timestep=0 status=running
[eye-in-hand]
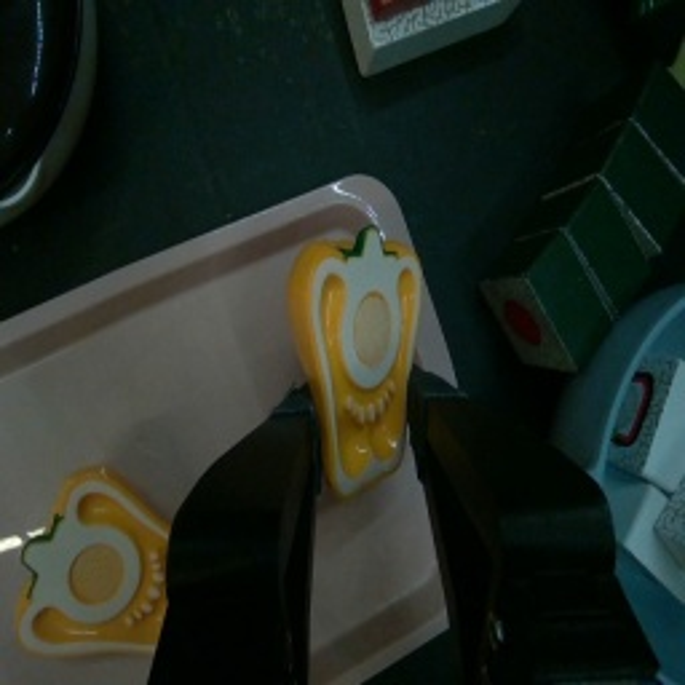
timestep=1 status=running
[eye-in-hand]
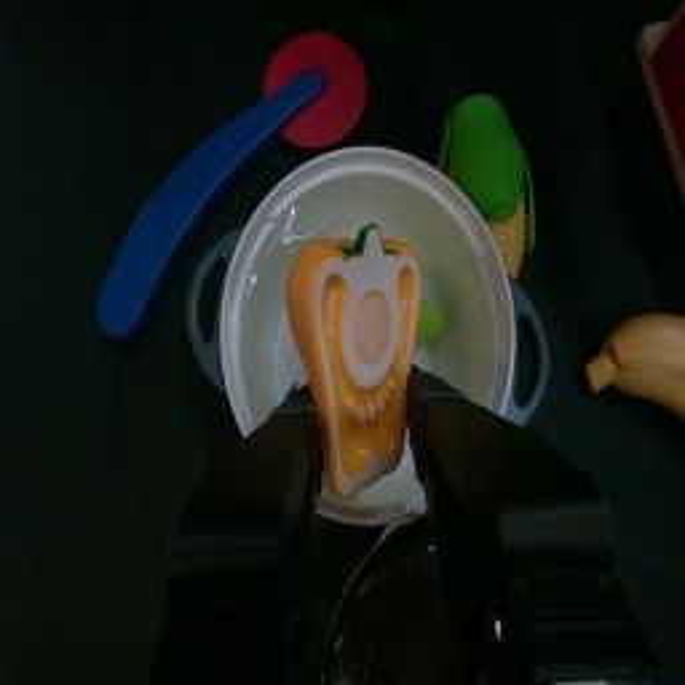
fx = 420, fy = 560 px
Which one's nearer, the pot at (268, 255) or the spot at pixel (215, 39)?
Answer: The pot at (268, 255)
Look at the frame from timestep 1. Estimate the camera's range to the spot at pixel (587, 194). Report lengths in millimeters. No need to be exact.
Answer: 250 millimeters
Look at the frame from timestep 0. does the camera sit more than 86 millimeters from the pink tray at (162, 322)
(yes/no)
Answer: Yes
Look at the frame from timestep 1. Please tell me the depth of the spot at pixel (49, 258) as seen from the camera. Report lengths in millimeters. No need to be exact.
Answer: 246 millimeters
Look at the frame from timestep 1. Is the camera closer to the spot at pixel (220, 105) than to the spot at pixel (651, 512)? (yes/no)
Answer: No
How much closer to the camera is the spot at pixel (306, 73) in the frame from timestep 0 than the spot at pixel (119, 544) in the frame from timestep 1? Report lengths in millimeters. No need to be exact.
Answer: 47 millimeters
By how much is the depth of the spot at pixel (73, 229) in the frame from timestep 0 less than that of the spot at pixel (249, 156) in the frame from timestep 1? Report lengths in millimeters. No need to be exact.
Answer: 100 millimeters
